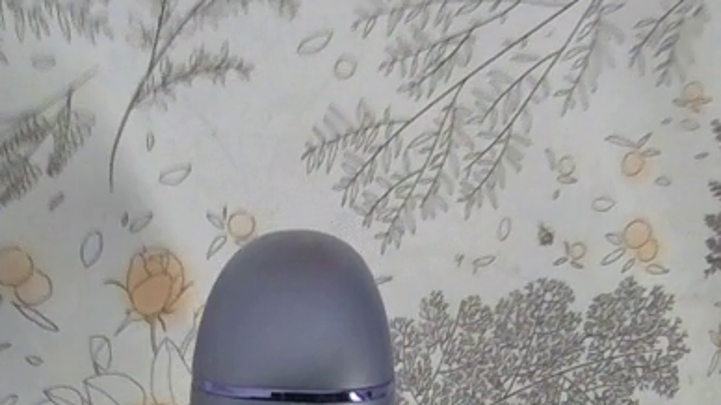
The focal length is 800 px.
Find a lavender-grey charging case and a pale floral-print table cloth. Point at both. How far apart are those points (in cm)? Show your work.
Lavender-grey charging case: pixel (292, 357), depth ≈ 9.8 cm
Pale floral-print table cloth: pixel (664, 99), depth ≈ 27.0 cm
Gap across the image ≈ 14.7 cm
Depth gap = 27.0 - 9.8 = 17.2 cm
Straight-line distance = √(gap across the image² + depth gap²) = √(14.7² + 17.2²) = 22.6 cm
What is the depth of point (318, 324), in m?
0.100
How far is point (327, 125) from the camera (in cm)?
23.5
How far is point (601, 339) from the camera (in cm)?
27.6
